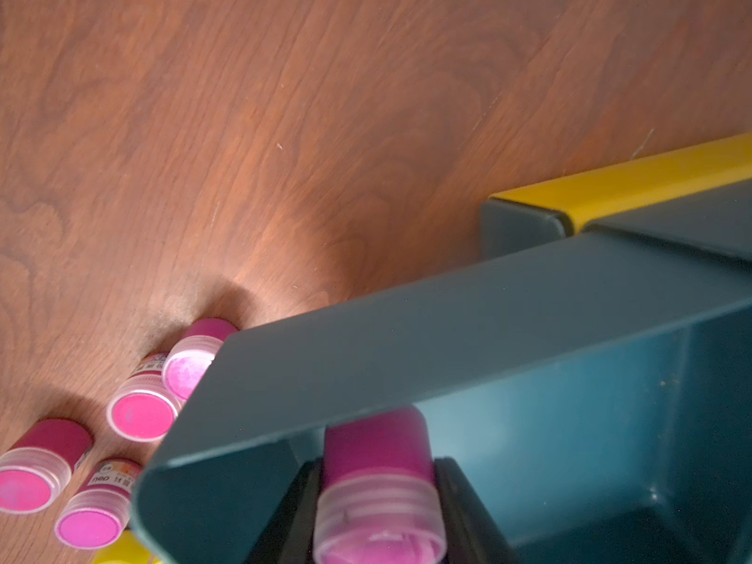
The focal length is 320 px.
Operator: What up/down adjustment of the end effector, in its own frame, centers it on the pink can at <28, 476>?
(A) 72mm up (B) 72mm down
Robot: (B)
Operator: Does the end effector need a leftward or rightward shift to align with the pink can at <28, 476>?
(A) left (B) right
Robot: (A)
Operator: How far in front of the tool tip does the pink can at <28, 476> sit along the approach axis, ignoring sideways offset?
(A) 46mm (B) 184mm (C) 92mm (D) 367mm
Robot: (A)
